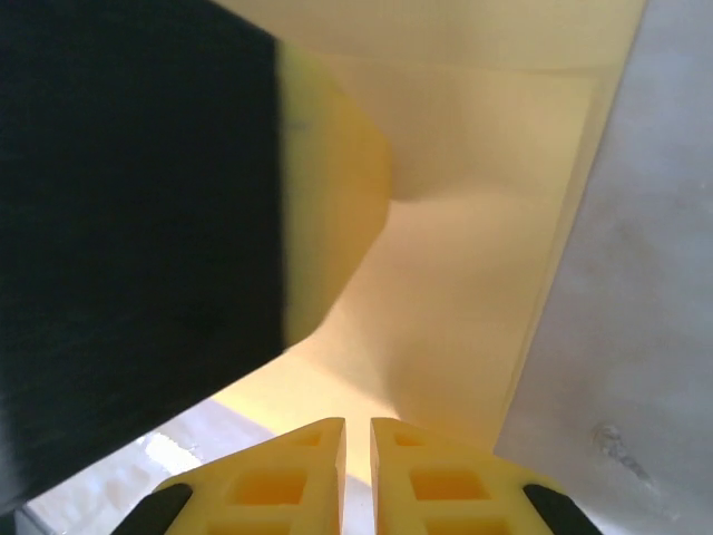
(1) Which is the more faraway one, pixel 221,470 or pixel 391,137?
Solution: Pixel 391,137.
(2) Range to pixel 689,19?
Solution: 6.3 cm.
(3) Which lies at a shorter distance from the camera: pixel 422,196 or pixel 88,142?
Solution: Pixel 88,142.
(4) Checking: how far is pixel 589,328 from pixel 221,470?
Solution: 6.8 cm.
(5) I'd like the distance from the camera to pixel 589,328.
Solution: 8.0 cm.
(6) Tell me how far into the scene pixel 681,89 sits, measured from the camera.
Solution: 6.6 cm.
